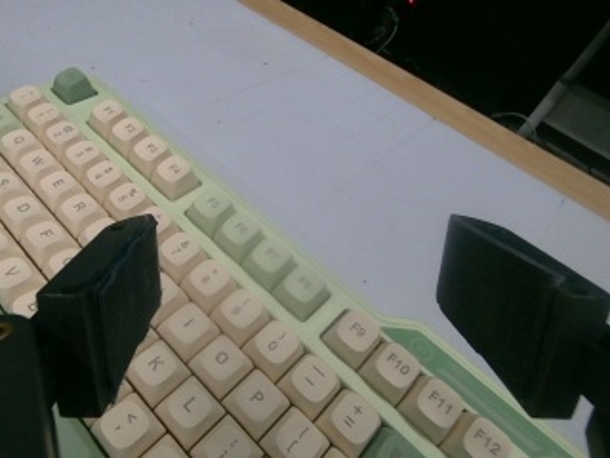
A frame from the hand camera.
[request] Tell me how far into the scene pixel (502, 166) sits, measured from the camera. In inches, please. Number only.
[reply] 13.7
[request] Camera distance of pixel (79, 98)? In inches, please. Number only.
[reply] 8.9
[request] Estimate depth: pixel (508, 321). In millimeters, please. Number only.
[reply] 80
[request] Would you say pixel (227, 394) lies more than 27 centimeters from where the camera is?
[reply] No.
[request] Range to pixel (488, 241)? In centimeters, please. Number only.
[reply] 8.5
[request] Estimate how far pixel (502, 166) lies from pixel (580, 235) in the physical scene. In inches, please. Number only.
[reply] 3.0
